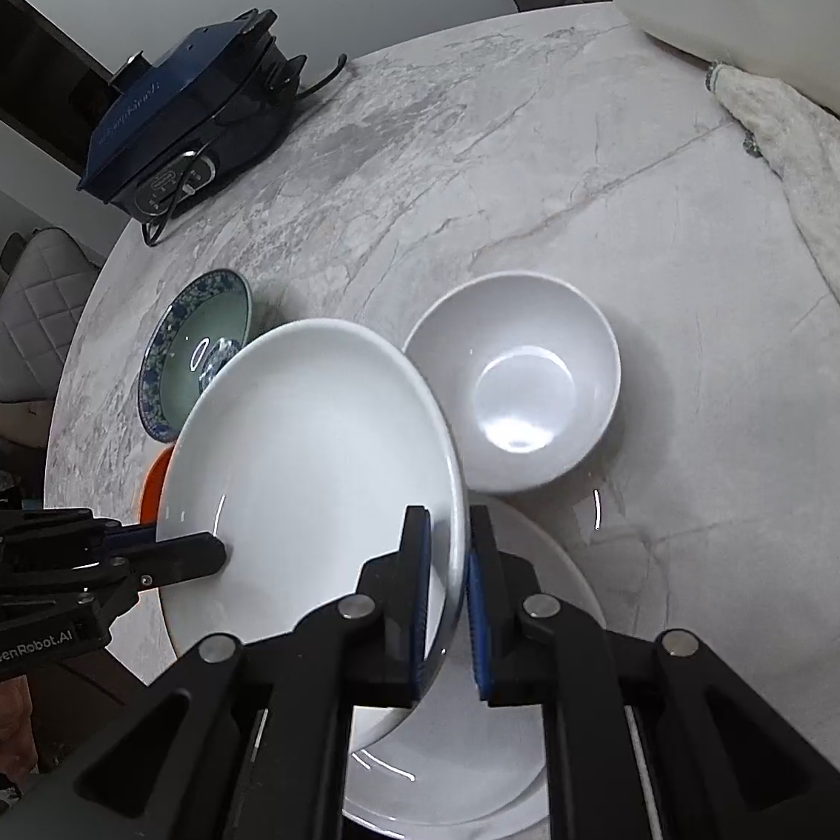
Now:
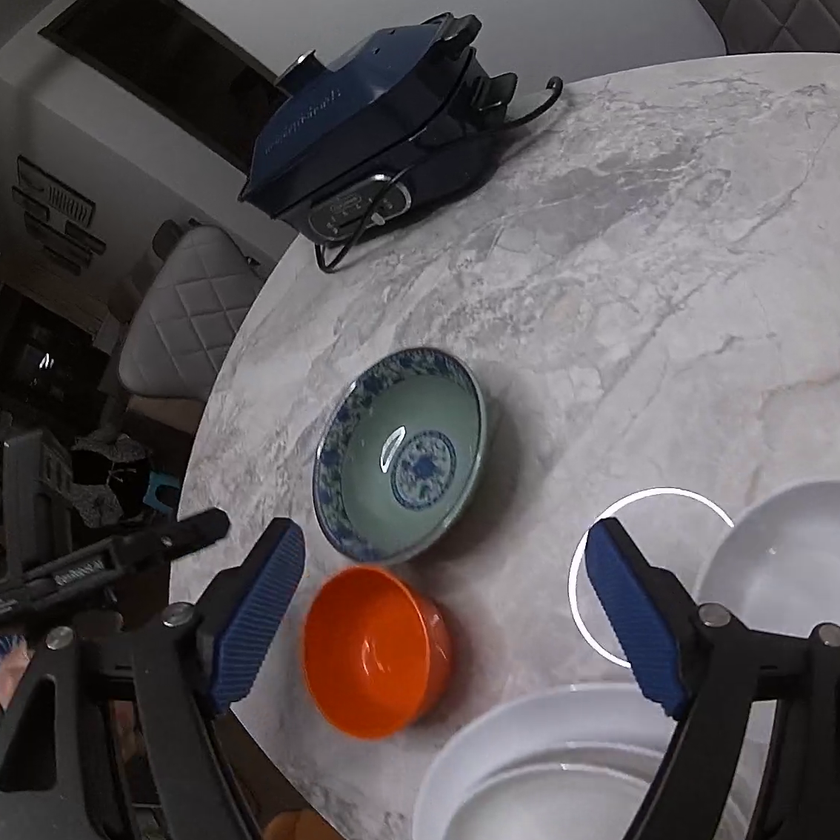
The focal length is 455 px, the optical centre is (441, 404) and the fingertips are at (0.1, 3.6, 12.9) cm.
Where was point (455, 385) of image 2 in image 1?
[235, 294]
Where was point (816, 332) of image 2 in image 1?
[521, 202]
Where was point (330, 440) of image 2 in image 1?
[149, 362]
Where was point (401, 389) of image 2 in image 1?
[201, 310]
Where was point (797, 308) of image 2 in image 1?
[506, 189]
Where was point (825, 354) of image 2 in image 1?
[528, 215]
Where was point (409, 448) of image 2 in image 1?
[209, 353]
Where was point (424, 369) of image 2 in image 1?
[216, 289]
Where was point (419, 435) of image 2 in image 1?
[216, 341]
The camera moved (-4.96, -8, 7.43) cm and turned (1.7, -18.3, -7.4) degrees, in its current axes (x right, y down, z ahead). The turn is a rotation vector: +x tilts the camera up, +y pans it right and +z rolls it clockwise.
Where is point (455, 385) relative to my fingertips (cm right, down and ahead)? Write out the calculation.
In image 1: (235, 294)
Lens distortion: too large to triangulate
Depth by eye ≈ 30.3 cm
Right of the camera = (x − centre x) × depth / focal length = (455 − 441) × 30.3 / 455 = 0.9 cm
Down from the camera = (y − centre y) × depth / focal length = (385 − 404) × 30.3 / 455 = -1.3 cm
From the fingertips = (right, down, depth) − fingertips = (0.9, -1.3, 30.3) − (0.1, 3.6, 12.9) = (0.8, -4.9, 17.4) cm
Between the fingers? no
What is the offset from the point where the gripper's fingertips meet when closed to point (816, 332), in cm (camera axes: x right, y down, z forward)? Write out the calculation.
In image 1: (521, 202)
Lens distortion: significant, but it mostly cancels in the depth
Without the rotation = (521, 202) rotated by (-1.7, 18.3, 7.4) degrees = (712, 217)
Disparity in y = 217 − 332 = -115 px
Pixels from centre = 217 − 404 = -187 px
Depth = (focal length × move down − pixels from centre × move ahead) / disparity = (455 × (-8) − (-187) × 7.43) / (-115) = (-3640 − (-1389.41)) / (-115) = -2250.59 / (-115) = 19.6 cm
Right of the camera ≈ 21.9 cm
Down from the camera ≈ -4.2 cm
From the fingertips = (right, down, depth) − fingertips = (21.9, -4.2, 19.6) − (0.1, 3.6, 12.9) = (21.8, -7.8, 6.7) cm
Between the fingers? no
